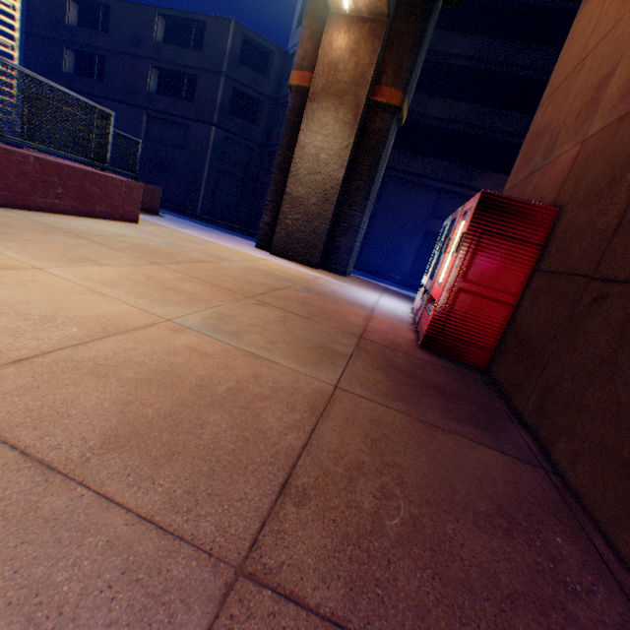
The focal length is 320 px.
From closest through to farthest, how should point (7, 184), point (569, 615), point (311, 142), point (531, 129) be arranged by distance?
point (569, 615) → point (7, 184) → point (531, 129) → point (311, 142)

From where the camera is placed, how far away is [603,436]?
6.06 ft

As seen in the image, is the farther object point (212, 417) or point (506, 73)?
point (506, 73)

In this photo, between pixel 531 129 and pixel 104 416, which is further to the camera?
pixel 531 129

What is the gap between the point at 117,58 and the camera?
21.7 metres

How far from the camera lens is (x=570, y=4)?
1506 cm

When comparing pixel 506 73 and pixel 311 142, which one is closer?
pixel 311 142

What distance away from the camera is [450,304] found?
3.98 m

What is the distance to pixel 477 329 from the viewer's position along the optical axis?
3949 millimetres

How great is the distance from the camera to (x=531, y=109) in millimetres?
16281

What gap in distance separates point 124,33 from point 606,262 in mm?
30429

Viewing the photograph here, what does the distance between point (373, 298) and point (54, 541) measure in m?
6.46

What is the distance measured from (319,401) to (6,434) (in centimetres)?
152

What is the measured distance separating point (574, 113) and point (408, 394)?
436cm

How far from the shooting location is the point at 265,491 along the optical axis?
51.4 inches

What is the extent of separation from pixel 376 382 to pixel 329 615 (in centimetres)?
183

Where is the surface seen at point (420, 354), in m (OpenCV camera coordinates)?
(1.29, 0.49, 3.85)

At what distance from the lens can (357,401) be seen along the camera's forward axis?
2.27 metres

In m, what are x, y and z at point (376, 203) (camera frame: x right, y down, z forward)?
(3.80, -6.90, 19.45)

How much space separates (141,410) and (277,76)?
26.1 meters

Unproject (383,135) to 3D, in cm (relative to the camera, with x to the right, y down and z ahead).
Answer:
(182, -478, 838)

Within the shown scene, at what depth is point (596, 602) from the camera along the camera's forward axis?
125 cm

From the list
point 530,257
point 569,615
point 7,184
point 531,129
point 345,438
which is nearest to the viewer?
point 569,615
